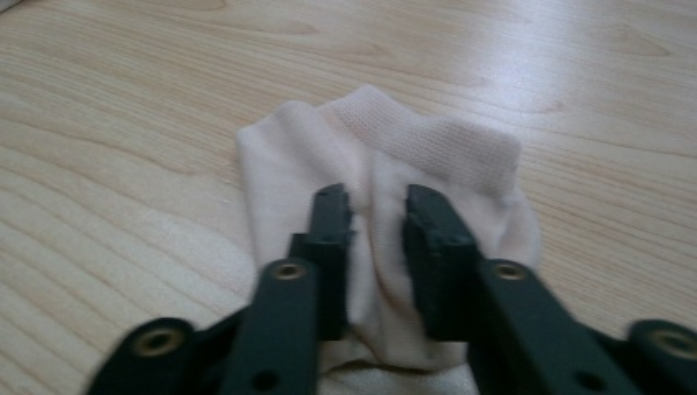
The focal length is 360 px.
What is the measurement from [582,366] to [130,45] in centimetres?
19.7

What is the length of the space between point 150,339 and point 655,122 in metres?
0.193

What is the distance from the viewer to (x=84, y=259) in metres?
0.108

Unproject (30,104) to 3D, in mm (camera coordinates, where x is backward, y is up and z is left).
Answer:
(-141, 37, 126)

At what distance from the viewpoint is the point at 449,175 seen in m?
0.109

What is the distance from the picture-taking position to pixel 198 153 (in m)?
0.131

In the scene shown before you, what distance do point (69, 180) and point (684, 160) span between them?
0.229 meters

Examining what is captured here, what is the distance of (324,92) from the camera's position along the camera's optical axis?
15.1 centimetres

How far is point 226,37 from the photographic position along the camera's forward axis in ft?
0.552

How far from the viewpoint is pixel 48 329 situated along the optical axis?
0.097 m

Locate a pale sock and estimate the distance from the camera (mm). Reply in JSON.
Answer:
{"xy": [387, 165], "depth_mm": 111}

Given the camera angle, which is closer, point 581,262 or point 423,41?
point 581,262

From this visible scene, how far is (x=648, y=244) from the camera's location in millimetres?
118

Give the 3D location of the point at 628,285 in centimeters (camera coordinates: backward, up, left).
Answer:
(-11.1, -2.8, -8.8)

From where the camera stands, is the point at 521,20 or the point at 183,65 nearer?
the point at 183,65

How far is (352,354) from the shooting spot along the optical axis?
0.081 m
